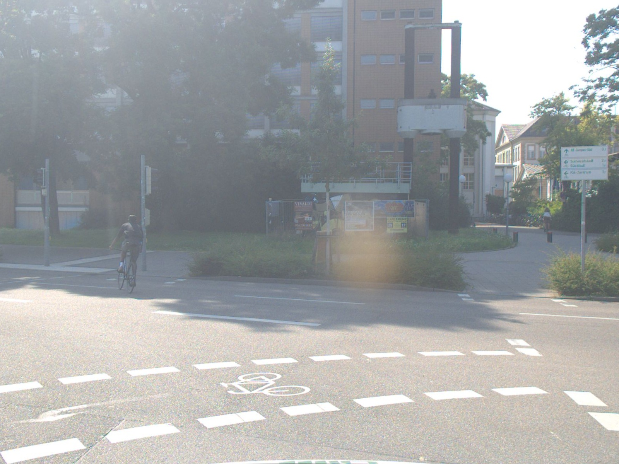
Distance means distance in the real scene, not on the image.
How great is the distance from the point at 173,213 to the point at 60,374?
27689mm

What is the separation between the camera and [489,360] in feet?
24.2

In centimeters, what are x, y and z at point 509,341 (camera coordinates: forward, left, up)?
(871, -277, -144)

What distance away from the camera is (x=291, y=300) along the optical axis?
1296 centimetres

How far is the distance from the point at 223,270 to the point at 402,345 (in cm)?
1026

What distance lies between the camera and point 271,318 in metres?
10.4

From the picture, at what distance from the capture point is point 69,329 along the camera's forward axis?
30.0 feet

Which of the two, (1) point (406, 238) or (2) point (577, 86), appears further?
(2) point (577, 86)

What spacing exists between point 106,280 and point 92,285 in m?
1.26

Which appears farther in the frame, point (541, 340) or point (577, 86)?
point (577, 86)

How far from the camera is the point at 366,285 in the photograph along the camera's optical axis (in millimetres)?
15988

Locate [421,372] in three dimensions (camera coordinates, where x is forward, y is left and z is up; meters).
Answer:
(6.87, -1.23, -1.46)

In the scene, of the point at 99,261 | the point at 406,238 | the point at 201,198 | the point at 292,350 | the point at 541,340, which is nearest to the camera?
the point at 292,350

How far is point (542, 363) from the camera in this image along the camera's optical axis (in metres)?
7.31

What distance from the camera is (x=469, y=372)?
267 inches

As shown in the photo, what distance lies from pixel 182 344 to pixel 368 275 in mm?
9111

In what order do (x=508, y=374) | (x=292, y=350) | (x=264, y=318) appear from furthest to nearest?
(x=264, y=318) > (x=292, y=350) > (x=508, y=374)

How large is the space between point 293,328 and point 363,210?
17.3 meters

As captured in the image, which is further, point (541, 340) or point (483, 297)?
point (483, 297)

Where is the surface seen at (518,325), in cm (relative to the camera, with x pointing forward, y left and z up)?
(1012, -336, -144)

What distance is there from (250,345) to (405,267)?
8710mm

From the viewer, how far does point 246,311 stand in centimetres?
1114

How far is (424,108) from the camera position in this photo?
1283 inches
